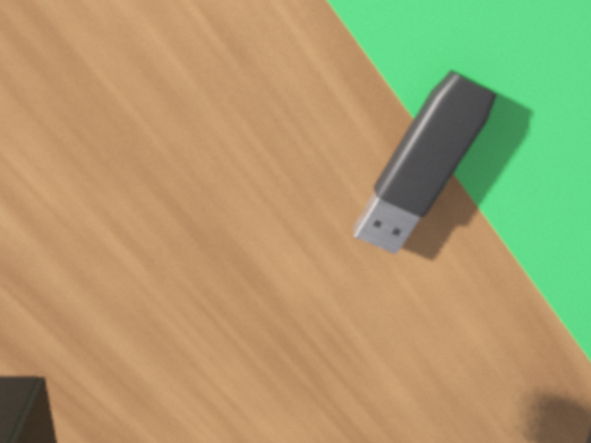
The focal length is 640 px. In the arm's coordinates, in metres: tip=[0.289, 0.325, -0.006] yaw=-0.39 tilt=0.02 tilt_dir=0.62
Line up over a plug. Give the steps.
Plug: at (425, 160)
Spot straight below the gripper: (299, 229)
Error right in the picture ≈ 0.029 m
Error up in the picture ≈ 0.023 m
Picture right, in the arm's axes = (cos(yaw), sin(yaw)) = (cos(-0.39), sin(-0.39)) = (0.925, -0.380)
Picture up, in the arm's axes = (-sin(yaw), cos(yaw)) = (0.380, 0.925)
Move = error right × picture right + error up × picture up = 0.029 × (0.925, -0.380) + 0.023 × (0.380, 0.925) = (0.036, 0.010) m
Goal = tip + move = (0.289, 0.325) + (0.036, 0.010) = (0.325, 0.335) m
Distance to move = √(0.036² + 0.010²) = 0.037 m
Lined up before the move (within 0.02 m)? 0.037 ≥ 0.02, so no
